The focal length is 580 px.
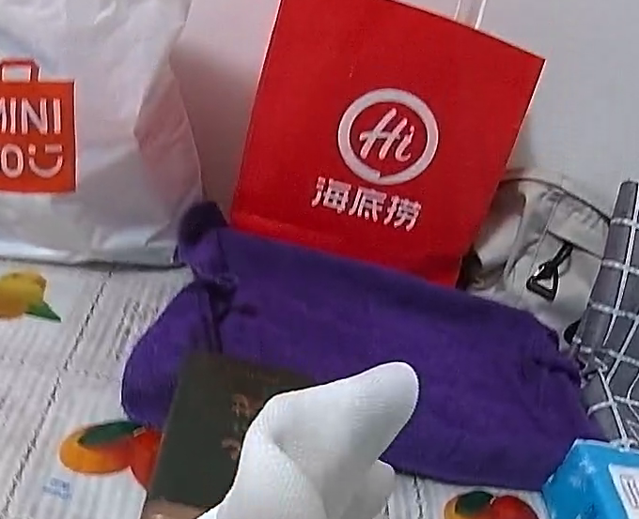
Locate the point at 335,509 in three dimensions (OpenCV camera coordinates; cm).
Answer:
(0.4, 5.6, 12.1)

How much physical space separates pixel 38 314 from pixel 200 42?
316 mm

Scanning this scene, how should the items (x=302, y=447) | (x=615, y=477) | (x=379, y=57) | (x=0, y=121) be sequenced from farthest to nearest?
(x=379, y=57)
(x=0, y=121)
(x=615, y=477)
(x=302, y=447)

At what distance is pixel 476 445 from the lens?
36.1 cm

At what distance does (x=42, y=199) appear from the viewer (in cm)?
39.8

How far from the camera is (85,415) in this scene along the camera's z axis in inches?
12.86

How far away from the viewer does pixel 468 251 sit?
1.805 feet

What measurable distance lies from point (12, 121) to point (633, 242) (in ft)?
1.729

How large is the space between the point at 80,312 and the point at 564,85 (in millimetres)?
548

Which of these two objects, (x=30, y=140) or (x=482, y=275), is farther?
(x=482, y=275)

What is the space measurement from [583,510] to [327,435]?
0.999ft

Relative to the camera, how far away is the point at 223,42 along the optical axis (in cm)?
55.1

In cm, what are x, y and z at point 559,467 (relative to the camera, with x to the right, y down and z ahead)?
(17.7, 14.1, 37.3)

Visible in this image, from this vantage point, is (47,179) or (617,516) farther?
(47,179)

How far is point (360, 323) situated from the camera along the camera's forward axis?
1.657ft

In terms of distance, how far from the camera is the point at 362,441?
4.87 inches

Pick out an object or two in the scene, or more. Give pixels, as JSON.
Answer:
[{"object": "white glove", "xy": [317, 478]}]

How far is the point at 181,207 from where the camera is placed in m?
0.489
